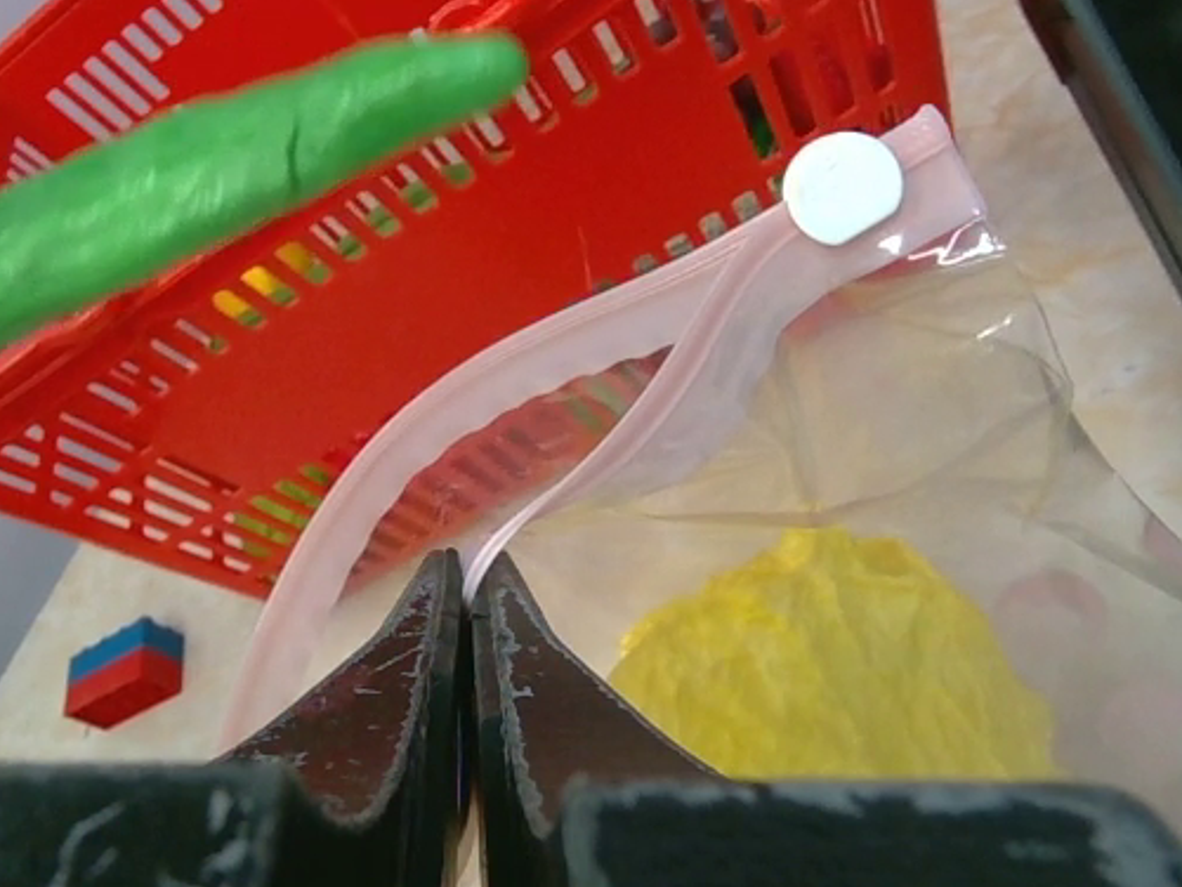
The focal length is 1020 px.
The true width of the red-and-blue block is five centimetres.
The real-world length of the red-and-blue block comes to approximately seven centimetres.
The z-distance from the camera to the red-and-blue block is fifty-eight centimetres.
